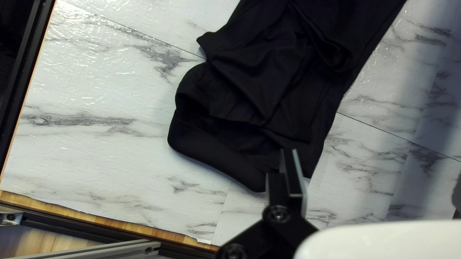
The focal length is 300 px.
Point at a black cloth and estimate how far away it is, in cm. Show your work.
Location: (288, 51)
Edges: (209, 32), (339, 101)
Size in pixels = √((339 − 209)² + (101 − 32)²) = 147 px
Real size ≈ 23.5 cm
Depth = focal length × real size ÷ size in pixels = 300 × 23.5 ÷ 147 = 48.0 cm
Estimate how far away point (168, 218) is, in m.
0.467
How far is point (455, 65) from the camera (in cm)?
57.3
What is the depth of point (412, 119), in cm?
56.2
